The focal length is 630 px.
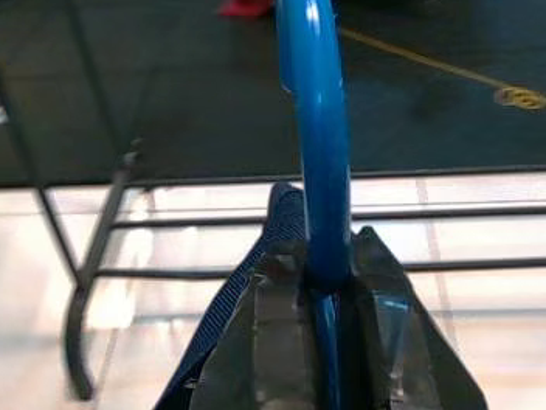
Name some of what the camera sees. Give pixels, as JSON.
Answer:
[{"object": "blue hanger", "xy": [311, 79]}]

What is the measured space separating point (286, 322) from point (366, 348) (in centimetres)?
1.0

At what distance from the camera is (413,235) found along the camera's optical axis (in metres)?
1.139

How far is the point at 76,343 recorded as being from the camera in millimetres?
911

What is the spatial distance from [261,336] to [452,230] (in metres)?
1.111

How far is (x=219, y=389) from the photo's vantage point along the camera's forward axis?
73 millimetres

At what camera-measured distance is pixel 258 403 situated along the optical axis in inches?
2.66

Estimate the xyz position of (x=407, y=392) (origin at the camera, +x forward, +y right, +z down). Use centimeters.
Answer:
(7.0, 1.5, 2.1)

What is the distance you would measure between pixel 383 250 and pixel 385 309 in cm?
1.6

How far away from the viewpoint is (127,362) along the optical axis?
99.6cm

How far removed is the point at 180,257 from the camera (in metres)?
1.153

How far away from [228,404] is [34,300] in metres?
1.129

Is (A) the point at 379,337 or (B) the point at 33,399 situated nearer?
(A) the point at 379,337

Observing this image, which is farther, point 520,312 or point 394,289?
point 520,312

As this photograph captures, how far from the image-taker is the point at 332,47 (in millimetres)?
80

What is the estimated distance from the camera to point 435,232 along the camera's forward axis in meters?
1.140

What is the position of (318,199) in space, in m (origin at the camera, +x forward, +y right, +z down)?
(0.081, 0.006, -0.001)
